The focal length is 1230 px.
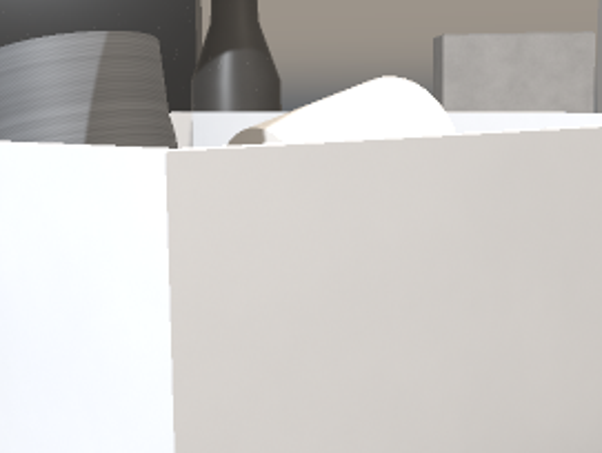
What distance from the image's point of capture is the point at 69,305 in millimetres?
298

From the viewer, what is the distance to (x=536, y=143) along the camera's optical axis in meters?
0.343

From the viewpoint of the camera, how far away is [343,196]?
0.297 metres

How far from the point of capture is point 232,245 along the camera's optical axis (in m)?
0.275

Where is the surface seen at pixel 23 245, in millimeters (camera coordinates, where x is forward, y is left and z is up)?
(314, 71, -5)

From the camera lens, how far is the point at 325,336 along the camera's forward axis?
0.296 metres

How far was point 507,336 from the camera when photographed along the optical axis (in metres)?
0.341

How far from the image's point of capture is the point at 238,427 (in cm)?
28.0

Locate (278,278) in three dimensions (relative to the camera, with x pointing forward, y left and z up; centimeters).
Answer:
(28.5, 0.5, -1.2)

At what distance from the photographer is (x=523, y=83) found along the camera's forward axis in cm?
238.1

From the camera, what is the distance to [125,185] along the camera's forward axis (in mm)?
275

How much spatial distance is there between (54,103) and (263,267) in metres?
0.227

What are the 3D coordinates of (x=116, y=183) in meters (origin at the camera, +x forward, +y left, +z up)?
(0.277, 0.042, 0.010)
